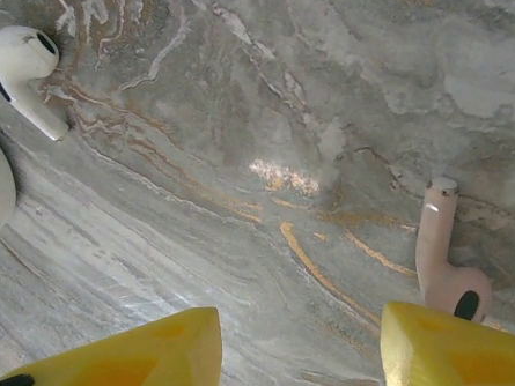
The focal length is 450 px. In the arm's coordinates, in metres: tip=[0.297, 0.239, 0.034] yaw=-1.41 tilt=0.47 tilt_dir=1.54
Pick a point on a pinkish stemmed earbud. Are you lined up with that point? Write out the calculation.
Pinkish stemmed earbud: at (441, 259)
Spot straight below the gripper: (338, 273)
Error right in the image ≈ 0.023 m
Error up in the image ≈ 0.011 m
Image right, in the arm's axes = (cos(yaw), sin(yaw)) = (cos(-1.41), sin(-1.41)) = (0.160, -0.987)
Image up, in the arm's axes = (-sin(yaw), cos(yaw)) = (0.987, 0.160)
Move = error right × image right + error up × image up = 0.023 × (0.160, -0.987) + 0.011 × (0.987, 0.160) = (0.015, -0.021) m
New position = tip + move = (0.297, 0.239) + (0.015, -0.021) = (0.312, 0.218) m
Distance to move = √(0.015² + (-0.021)²) = 0.026 m
Lined up (within 0.02 m)? 0.026 ≥ 0.02, so no
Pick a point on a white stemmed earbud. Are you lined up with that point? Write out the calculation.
White stemmed earbud: at (20, 72)
Spot straight below the gripper: (338, 273)
Error right in the image ≈ -0.086 m
Error up in the image ≈ 0.047 m
Image right, in the arm's axes = (cos(yaw), sin(yaw)) = (cos(-1.41), sin(-1.41)) = (0.160, -0.987)
Image up, in the arm's axes = (-sin(yaw), cos(yaw)) = (0.987, 0.160)
Move = error right × image right + error up × image up = -0.086 × (0.160, -0.987) + 0.047 × (0.987, 0.160) = (0.033, 0.092) m
New position = tip + move = (0.297, 0.239) + (0.033, 0.092) = (0.330, 0.331) m
Distance to move = √(0.033² + 0.092²) = 0.098 m
Lined up (within 0.02 m)? 0.098 ≥ 0.02, so no
